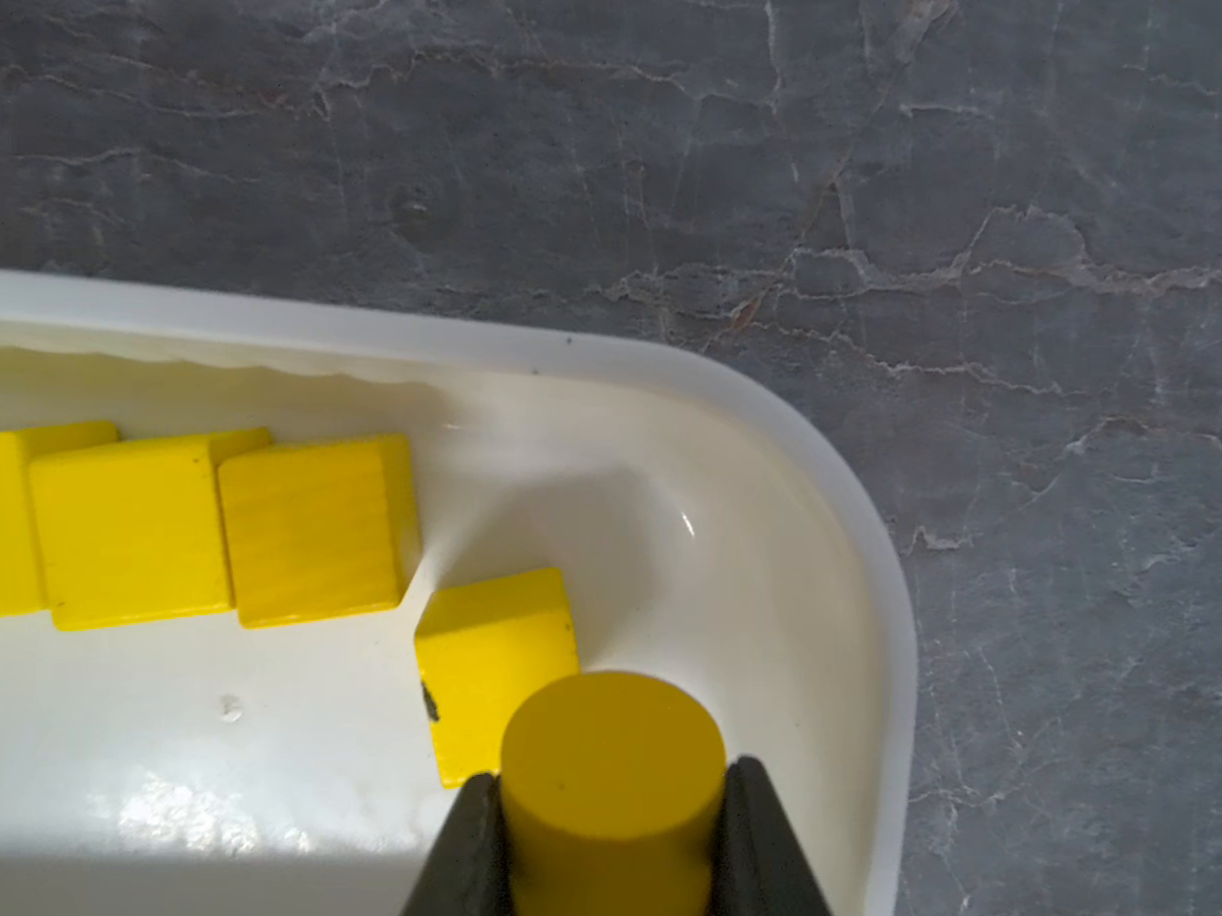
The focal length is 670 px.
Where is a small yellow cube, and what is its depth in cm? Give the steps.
Location: (495, 636)
Edges: (425, 693), (578, 662)
Apparent size = √((578 - 425)² + (693 - 662)²) = 156 px
Real size ≈ 3.0 cm
Depth = focal length · real size / apparent size = 670 · 3.0 / 156 = 12.9 cm
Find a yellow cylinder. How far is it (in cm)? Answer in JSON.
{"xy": [612, 746], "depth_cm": 8.6}
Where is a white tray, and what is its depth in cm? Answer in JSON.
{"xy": [794, 430], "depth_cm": 10.2}
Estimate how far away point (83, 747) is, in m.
0.151
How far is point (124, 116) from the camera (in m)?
0.143
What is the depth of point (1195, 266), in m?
0.178
